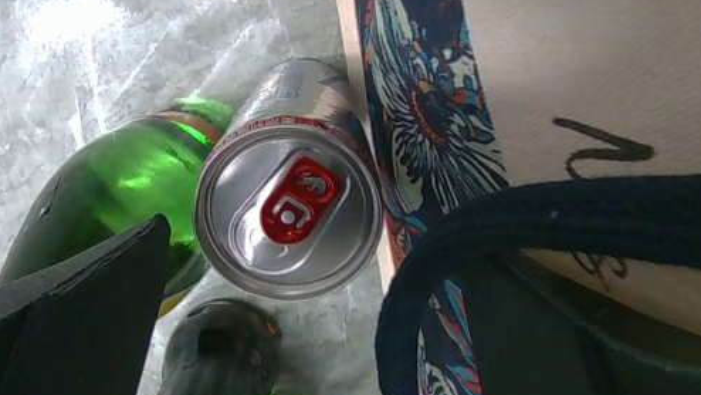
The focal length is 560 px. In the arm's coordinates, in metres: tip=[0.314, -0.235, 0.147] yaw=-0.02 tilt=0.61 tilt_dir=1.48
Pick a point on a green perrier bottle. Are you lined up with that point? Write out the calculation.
Green perrier bottle: at (135, 174)
Spot straight below the gripper: (312, 233)
Gap right in the image ≈ -0.055 m
Gap up in the image ≈ 0.008 m
Image right, in the arm's axes = (cos(yaw), sin(yaw)) = (cos(-0.02), sin(-0.02)) = (1.000, -0.020)
Image up, in the arm's axes = (-sin(yaw), cos(yaw)) = (0.020, 1.000)
Move = gap right × image right + gap up × image up = -0.055 × (1.000, -0.020) + 0.008 × (0.020, 1.000) = (-0.055, 0.009) m
New position = tip + move = (0.314, -0.235) + (-0.055, 0.009) = (0.259, -0.226) m
Length of the move = √((-0.055)² + 0.009²) = 0.056 m
Lined up (within 0.02 m)? 0.056 ≥ 0.02, so no
